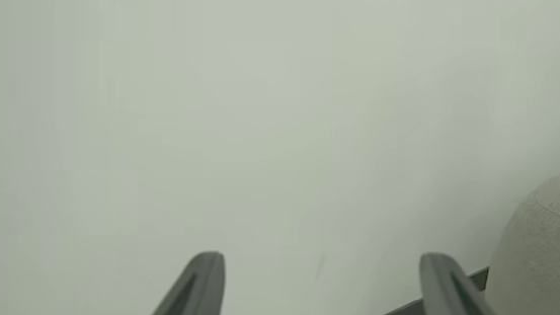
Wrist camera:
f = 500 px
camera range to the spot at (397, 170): 0.762 m.
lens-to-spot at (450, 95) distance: 0.757 m.
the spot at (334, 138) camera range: 0.704 m.
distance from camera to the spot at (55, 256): 0.613 m.
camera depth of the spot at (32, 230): 0.595 m.
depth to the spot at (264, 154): 0.674 m.
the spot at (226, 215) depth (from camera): 0.679 m.
